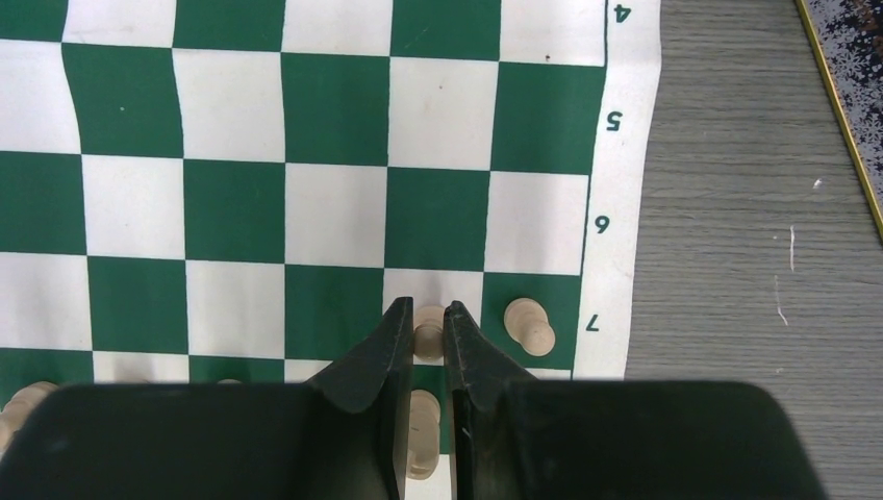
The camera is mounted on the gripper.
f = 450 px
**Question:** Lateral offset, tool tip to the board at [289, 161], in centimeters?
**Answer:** left 4.9 centimeters

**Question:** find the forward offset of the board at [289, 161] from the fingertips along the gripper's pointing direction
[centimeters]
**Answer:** 4.7 centimeters

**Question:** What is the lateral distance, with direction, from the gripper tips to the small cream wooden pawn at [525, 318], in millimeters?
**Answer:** right 34 millimeters

